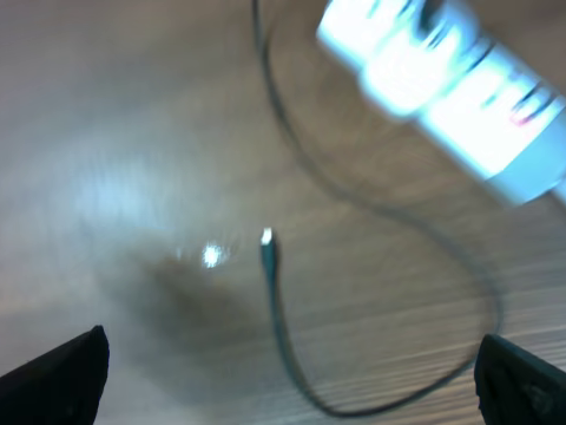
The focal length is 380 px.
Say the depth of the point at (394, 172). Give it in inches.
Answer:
11.8 in from the camera.
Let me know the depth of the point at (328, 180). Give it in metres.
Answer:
It's 0.313 m away.
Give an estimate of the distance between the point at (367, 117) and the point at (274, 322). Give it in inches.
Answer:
7.4 in or so.
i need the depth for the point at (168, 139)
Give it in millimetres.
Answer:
It's roughly 346 mm from the lens.
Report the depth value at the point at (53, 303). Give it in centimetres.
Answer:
Looks like 37.8 cm.
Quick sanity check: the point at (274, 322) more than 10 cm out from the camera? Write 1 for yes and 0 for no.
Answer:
1
